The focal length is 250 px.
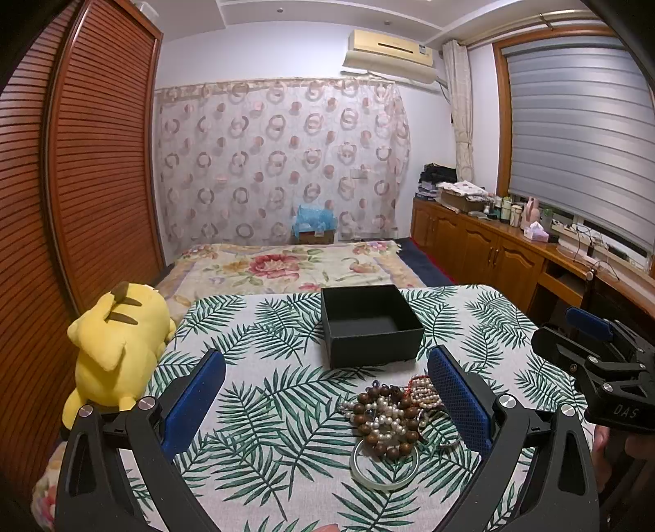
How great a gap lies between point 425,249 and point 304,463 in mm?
2293

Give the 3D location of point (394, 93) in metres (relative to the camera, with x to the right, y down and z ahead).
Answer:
(0.629, -1.731, 1.827)

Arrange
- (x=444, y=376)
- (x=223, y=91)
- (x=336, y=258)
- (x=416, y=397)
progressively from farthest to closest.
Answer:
(x=223, y=91) → (x=336, y=258) → (x=416, y=397) → (x=444, y=376)

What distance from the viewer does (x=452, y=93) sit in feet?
5.48

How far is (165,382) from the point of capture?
0.28 meters

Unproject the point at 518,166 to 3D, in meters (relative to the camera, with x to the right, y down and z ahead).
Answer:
(1.535, -0.897, 1.436)

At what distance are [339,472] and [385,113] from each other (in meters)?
2.48

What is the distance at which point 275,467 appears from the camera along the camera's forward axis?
196 millimetres

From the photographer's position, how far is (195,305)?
0.46m

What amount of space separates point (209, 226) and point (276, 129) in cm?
104.3

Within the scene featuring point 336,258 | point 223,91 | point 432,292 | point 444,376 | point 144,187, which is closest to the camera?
point 444,376

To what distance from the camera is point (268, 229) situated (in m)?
2.21

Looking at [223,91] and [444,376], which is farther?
[223,91]

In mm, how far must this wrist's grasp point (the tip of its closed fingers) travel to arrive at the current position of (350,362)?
210

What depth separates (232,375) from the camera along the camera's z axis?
1.003 feet

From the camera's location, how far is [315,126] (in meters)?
1.90

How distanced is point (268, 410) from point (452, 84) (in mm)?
2715

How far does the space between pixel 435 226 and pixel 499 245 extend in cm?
75.5

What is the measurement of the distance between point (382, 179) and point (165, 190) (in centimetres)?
200.9

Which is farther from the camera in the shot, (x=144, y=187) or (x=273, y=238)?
(x=273, y=238)

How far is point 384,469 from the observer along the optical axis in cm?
19.5

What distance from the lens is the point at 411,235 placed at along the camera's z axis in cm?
246.6

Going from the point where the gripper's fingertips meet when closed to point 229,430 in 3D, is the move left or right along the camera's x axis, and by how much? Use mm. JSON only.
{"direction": "left", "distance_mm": 109}

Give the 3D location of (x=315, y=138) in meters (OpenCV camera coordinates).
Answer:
(-0.106, -1.219, 1.953)

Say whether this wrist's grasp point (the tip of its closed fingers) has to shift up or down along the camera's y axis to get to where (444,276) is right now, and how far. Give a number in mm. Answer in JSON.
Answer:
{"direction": "up", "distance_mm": 46}

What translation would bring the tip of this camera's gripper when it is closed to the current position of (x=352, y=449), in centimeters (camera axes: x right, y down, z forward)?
(2.7, 14.4, 8.8)
